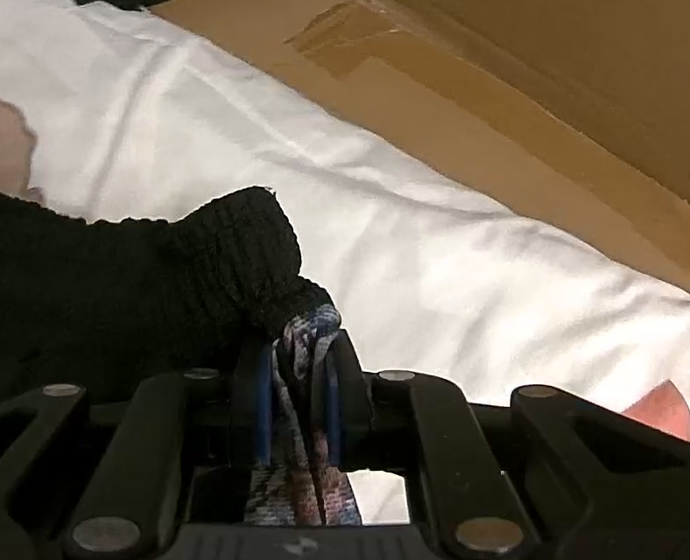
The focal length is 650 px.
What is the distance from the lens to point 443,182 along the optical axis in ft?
0.86

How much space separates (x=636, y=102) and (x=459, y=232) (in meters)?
0.11

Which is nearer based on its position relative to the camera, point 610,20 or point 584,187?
point 610,20

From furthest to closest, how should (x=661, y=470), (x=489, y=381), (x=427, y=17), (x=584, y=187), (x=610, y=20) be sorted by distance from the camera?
1. (x=427, y=17)
2. (x=584, y=187)
3. (x=610, y=20)
4. (x=489, y=381)
5. (x=661, y=470)

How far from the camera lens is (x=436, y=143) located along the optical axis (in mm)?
295

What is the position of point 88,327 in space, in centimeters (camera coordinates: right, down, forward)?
(-6.4, 1.3, 15.4)

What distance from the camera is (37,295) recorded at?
156mm

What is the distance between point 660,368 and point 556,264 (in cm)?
5.7

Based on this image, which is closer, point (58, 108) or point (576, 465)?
point (576, 465)

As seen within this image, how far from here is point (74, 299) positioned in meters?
0.15

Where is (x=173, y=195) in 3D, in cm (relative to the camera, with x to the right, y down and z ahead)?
(-6.6, -3.2, 24.5)

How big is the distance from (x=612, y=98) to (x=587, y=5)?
46 mm

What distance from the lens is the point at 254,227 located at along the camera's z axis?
150 millimetres

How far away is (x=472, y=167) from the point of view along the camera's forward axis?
28.8cm

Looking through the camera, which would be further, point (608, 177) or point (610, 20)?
point (608, 177)

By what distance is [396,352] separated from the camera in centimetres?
22.4

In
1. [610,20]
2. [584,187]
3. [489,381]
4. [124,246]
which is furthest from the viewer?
[584,187]

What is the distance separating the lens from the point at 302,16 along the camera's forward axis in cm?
33.7

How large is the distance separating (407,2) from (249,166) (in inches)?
5.87

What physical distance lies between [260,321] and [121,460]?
0.07 meters

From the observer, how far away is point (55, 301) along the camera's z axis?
0.15 metres

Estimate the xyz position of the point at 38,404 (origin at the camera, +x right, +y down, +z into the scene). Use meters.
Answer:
(-0.043, 0.019, 0.084)

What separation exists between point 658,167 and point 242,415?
0.26 m
